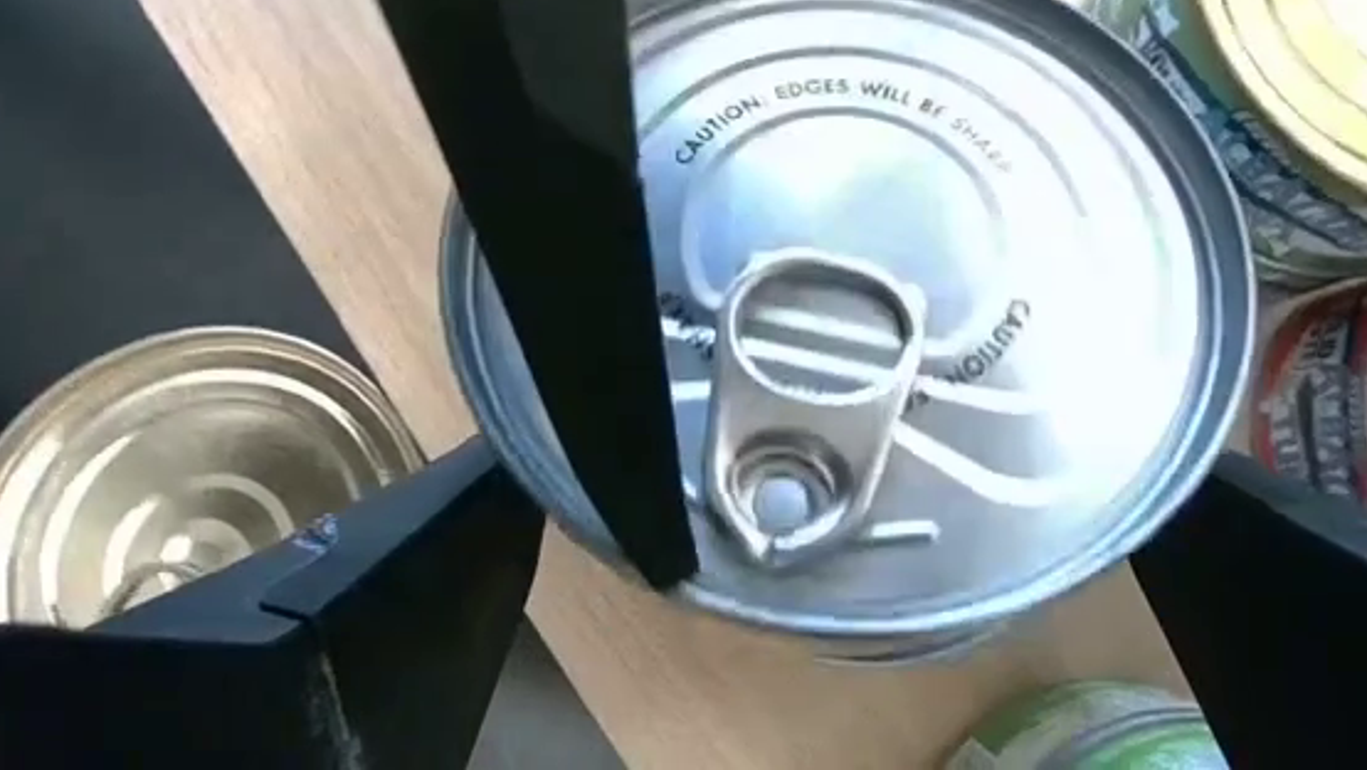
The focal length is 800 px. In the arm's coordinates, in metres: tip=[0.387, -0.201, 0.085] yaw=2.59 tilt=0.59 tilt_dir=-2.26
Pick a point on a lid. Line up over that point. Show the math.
Lid: pixel (218, 435)
Going straight down, the gripper lands at: (850, 463)
Offset right in the picture ≈ -0.108 m
Offset up in the picture ≈ 0.006 m
Picture right, in the arm's axes = (cos(yaw), sin(yaw)) = (cos(2.59), sin(2.59)) = (-0.852, 0.524)
Picture up, in the arm's axes = (-sin(yaw), cos(yaw)) = (-0.524, -0.852)
Move = offset right · picture right + offset up · picture up = -0.108 · (-0.852, 0.524) + 0.006 · (-0.524, -0.852) = (0.089, -0.062) m
Target = tip + move = (0.387, -0.201) + (0.089, -0.062) = (0.476, -0.263) m
Distance to move = √(0.089² + (-0.062)²) = 0.108 m
Lined up already (within 0.02 m)? 0.108 ≥ 0.02, so no
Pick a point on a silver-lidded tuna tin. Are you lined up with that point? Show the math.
Silver-lidded tuna tin: pixel (904, 124)
Going straight down, the gripper lands at: (850, 463)
Offset right in the picture ≈ 0.001 m
Offset up in the picture ≈ 0.035 m
Picture right, in the arm's axes = (cos(yaw), sin(yaw)) = (cos(2.59), sin(2.59)) = (-0.852, 0.524)
Picture up, in the arm's axes = (-sin(yaw), cos(yaw)) = (-0.524, -0.852)
Move = offset right · picture right + offset up · picture up = 0.001 · (-0.852, 0.524) + 0.035 · (-0.524, -0.852) = (-0.019, -0.029) m
Target = tip + move = (0.387, -0.201) + (-0.019, -0.029) = (0.368, -0.230) m
Distance to move = √((-0.019)² + (-0.029)²) = 0.035 m
Lined up (within 0.02 m)? 0.035 ≥ 0.02, so no
